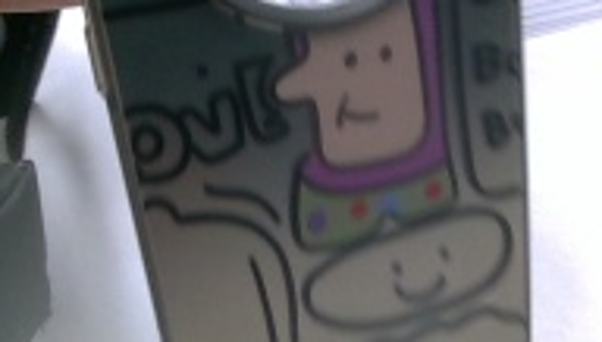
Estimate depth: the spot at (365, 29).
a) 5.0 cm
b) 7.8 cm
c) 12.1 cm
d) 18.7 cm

c)

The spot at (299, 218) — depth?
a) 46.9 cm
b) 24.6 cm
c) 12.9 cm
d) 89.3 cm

c)

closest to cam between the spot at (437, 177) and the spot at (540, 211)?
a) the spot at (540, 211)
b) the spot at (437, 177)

b)

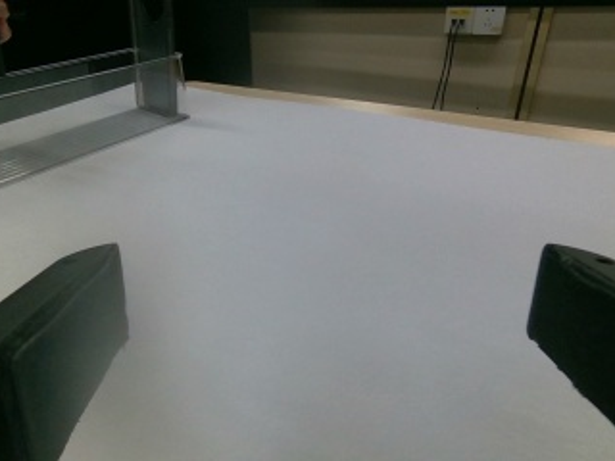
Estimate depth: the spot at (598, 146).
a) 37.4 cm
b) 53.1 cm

a)

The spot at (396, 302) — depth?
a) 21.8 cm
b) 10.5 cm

a)

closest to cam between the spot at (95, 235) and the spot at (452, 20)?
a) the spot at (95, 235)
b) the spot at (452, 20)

a)

